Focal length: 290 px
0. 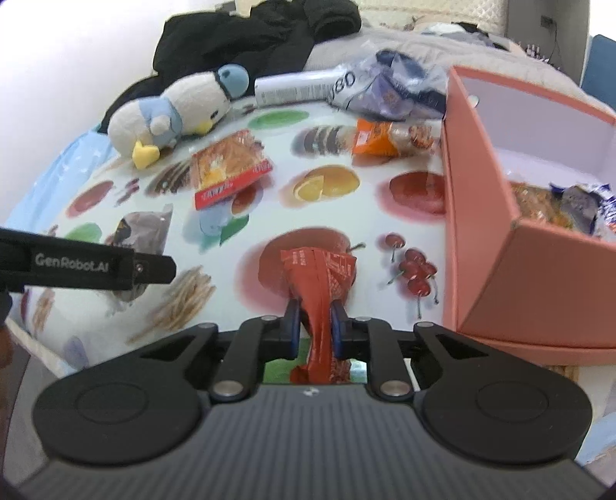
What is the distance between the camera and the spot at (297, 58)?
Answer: Its depth is about 57.3 cm.
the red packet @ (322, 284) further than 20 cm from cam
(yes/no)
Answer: No
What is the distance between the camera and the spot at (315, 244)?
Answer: Somewhere near 25.5 cm.
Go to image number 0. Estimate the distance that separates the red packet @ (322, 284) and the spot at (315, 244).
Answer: Close to 12.3 cm.
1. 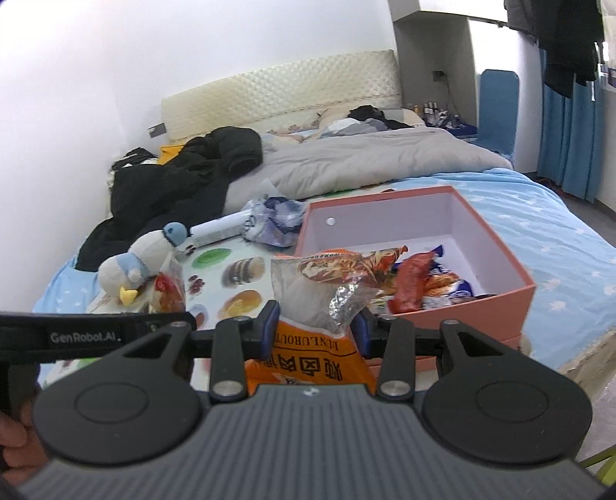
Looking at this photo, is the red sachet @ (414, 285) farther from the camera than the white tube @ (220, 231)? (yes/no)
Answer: No
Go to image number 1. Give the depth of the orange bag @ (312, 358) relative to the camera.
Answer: The depth is 11.1 cm.
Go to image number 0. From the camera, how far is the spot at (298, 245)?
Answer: Estimated at 25.5 cm.
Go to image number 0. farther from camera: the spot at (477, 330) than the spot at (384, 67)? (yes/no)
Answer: No
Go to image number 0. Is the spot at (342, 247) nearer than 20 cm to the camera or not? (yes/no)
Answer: No
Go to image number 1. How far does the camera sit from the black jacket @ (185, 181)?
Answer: 83.9 cm from the camera.
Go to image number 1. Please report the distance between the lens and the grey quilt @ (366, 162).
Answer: The depth is 88.9 cm.
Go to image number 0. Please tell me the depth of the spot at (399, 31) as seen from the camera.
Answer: Estimated at 68.6 cm.
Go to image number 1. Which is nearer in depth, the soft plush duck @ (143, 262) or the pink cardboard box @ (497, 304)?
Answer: The pink cardboard box is closest.
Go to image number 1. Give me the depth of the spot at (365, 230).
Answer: That's 59.7 cm.
